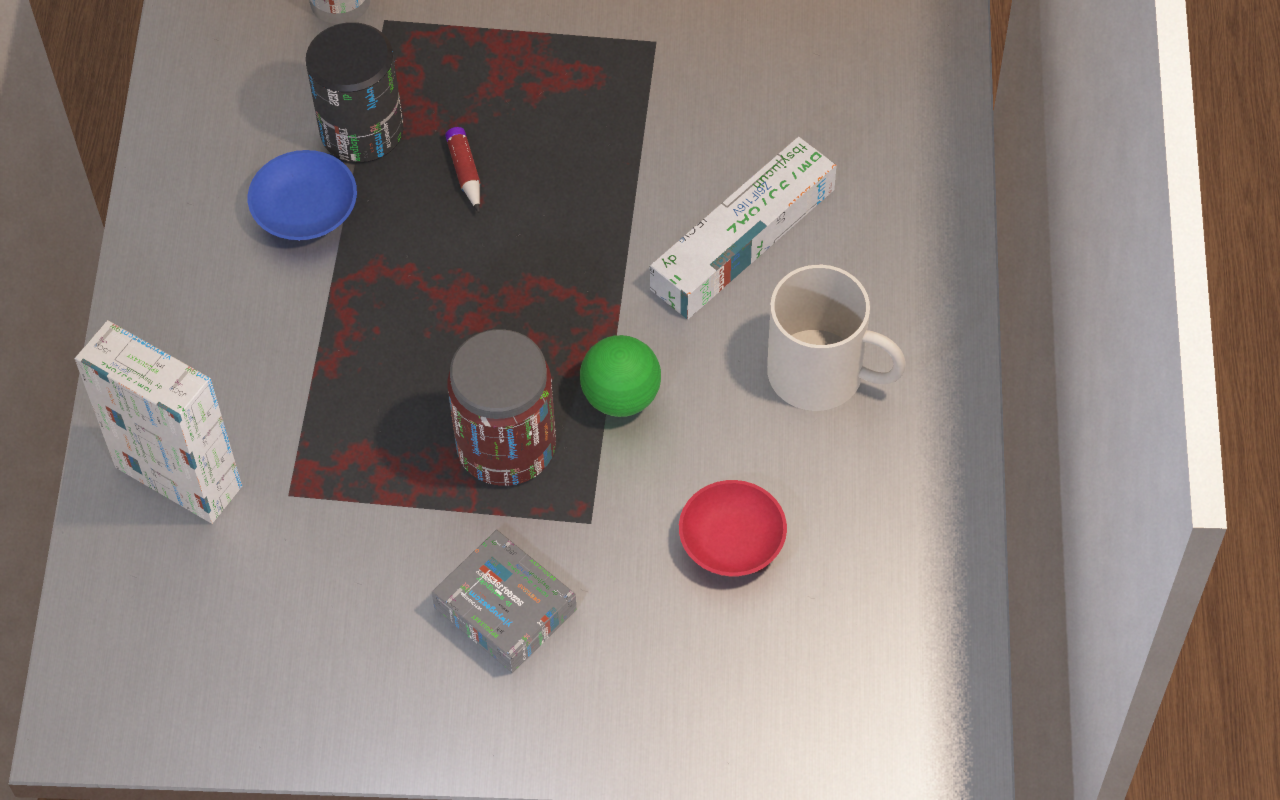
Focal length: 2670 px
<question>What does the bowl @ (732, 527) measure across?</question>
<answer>Approx. 0.09 m</answer>
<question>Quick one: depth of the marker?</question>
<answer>Approx. 2.31 m</answer>
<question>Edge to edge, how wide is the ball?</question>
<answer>Approx. 0.06 m</answer>
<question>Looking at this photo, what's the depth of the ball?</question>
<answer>Approx. 2.15 m</answer>
